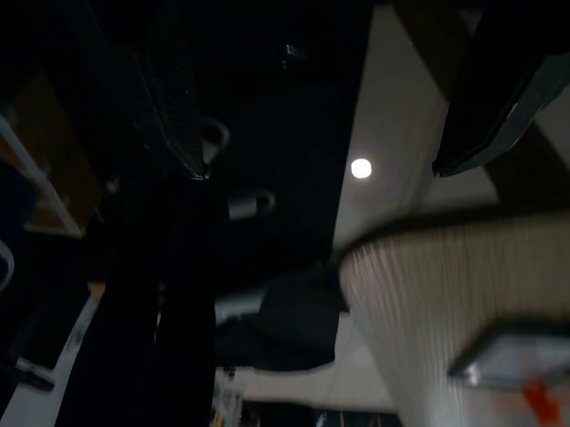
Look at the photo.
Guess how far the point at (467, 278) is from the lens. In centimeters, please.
21.0 cm

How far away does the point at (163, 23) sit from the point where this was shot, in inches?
2.8 in

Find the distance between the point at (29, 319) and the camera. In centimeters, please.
102.5 cm

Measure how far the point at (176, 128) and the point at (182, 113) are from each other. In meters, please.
0.004 m

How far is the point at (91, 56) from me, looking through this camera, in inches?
2.6 in

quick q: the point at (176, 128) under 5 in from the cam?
yes

